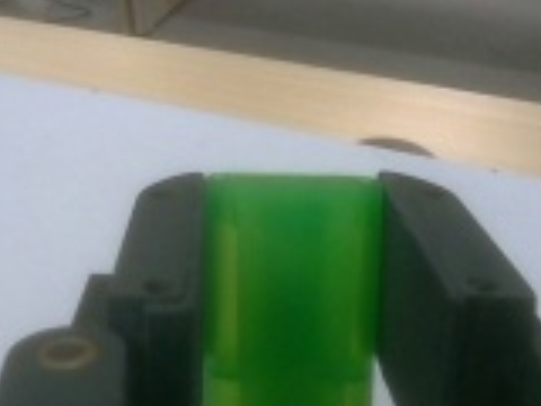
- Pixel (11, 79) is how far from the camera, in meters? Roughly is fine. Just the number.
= 0.39
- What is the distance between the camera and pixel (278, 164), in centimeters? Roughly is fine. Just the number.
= 33
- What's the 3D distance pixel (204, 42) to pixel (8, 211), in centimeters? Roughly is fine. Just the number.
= 159
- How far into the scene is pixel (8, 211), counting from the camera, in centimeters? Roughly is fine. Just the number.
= 31
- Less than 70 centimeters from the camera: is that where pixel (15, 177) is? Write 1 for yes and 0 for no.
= 1
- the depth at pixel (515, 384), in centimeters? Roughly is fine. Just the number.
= 8
